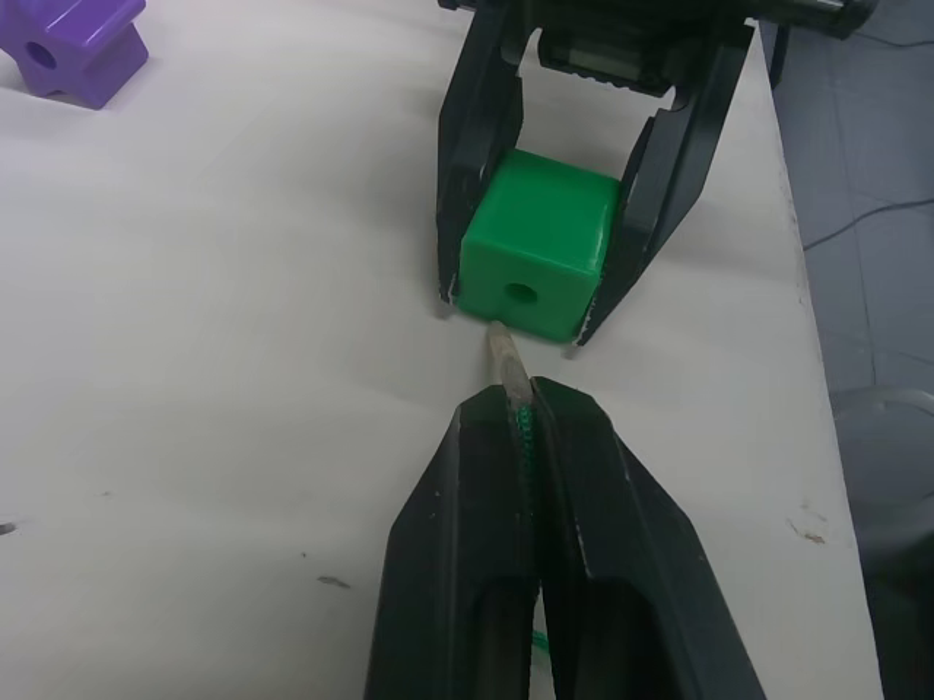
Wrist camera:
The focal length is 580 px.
width of the lime green block at [533, 248]?
It measures about 2.9cm.
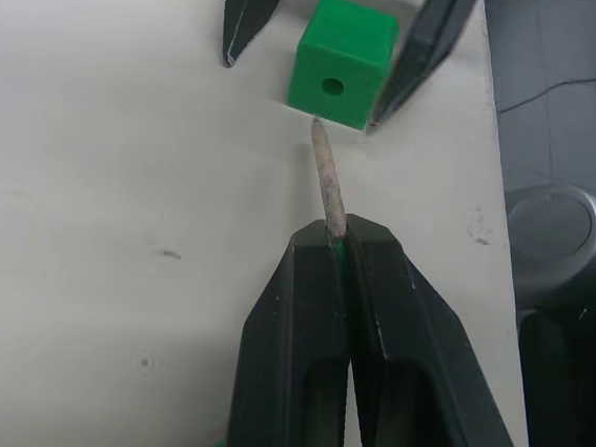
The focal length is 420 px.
width of the green block?
It measures about 3.1cm.
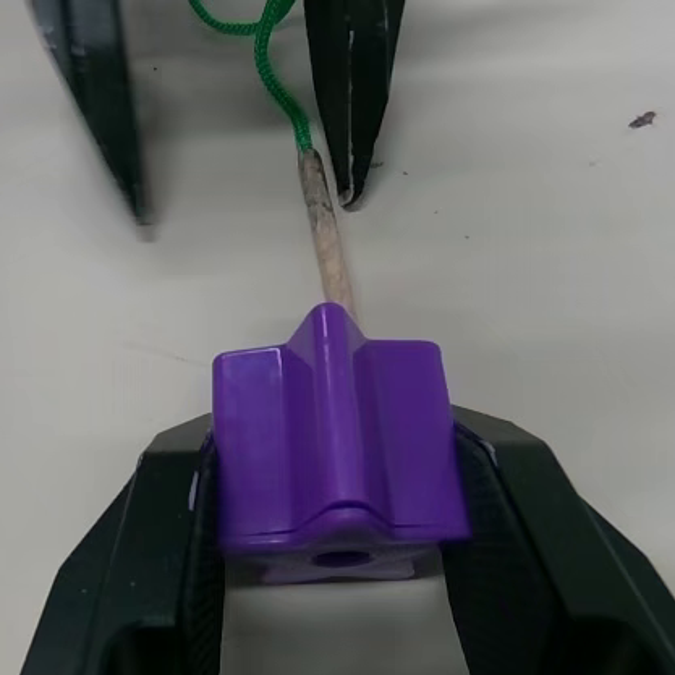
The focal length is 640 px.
width of the purple block?
It measures about 3.0cm.
